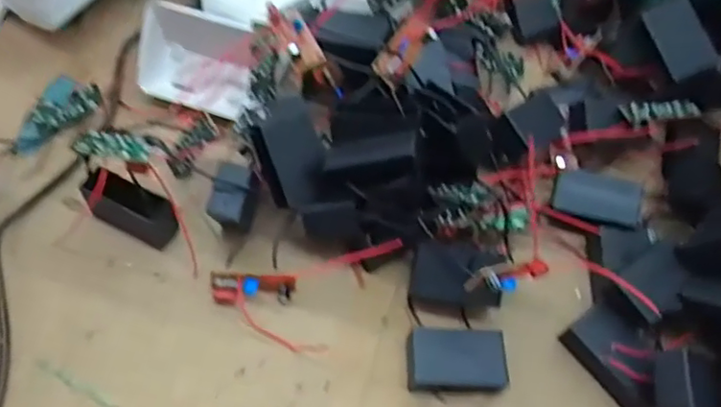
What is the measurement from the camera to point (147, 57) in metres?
0.369

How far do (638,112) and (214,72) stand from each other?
26.7 centimetres

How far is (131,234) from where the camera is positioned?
0.327m

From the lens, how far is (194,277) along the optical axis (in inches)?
12.63

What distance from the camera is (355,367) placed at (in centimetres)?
30.3

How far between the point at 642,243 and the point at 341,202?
0.557 feet

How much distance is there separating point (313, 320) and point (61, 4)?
0.257 meters

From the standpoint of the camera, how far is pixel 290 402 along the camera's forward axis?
0.290 meters

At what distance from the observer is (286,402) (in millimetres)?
289

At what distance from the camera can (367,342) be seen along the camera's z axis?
0.311m

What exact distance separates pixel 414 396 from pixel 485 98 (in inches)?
7.78

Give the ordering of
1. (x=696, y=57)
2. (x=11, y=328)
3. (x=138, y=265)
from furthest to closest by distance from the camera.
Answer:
(x=696, y=57)
(x=138, y=265)
(x=11, y=328)

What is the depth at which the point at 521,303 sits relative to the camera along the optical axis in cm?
32.7

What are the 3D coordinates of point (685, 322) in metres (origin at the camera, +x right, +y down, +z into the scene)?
(0.172, 0.063, 0.314)

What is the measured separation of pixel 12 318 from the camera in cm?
28.7

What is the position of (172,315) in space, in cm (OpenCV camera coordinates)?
(-9.9, 5.9, 31.0)

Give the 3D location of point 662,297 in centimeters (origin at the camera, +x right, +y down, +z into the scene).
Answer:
(15.8, 4.9, 30.9)

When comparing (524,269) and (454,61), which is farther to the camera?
(454,61)

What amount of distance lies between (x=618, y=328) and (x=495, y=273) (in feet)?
0.255

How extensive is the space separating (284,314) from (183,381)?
0.060 m

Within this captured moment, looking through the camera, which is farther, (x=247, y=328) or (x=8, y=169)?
(x=8, y=169)

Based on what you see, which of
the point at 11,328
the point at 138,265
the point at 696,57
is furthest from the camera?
the point at 696,57
